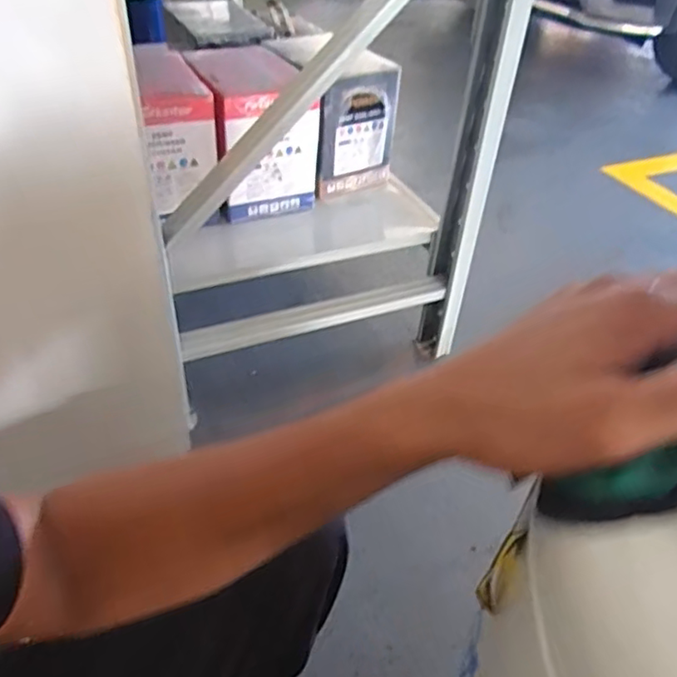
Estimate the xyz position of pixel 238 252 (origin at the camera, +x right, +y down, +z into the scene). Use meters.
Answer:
(-0.198, -0.170, 1.183)

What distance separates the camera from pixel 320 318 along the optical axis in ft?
3.537

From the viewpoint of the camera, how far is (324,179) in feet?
3.996

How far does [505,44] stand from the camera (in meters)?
0.931

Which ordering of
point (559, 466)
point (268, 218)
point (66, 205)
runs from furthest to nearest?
point (268, 218) → point (66, 205) → point (559, 466)

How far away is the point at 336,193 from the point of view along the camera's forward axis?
125.2 cm

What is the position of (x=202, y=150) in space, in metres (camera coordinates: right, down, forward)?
(-0.232, -0.320, 1.023)

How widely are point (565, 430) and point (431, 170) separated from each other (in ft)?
5.999

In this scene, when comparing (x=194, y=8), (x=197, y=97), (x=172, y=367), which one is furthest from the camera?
(x=194, y=8)

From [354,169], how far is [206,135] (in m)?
0.344

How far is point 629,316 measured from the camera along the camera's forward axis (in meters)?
0.223

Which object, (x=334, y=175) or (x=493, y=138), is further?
(x=334, y=175)

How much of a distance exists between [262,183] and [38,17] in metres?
0.693

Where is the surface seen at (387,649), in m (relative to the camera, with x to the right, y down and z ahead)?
(0.068, 0.435, 0.839)

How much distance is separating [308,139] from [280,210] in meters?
0.145

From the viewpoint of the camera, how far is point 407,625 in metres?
0.853

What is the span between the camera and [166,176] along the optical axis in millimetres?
1031

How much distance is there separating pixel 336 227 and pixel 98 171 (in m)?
0.738

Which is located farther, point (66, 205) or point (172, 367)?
point (172, 367)

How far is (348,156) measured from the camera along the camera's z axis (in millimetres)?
1222

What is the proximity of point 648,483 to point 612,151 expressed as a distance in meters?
2.352

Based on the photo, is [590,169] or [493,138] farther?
[590,169]

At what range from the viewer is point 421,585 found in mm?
882
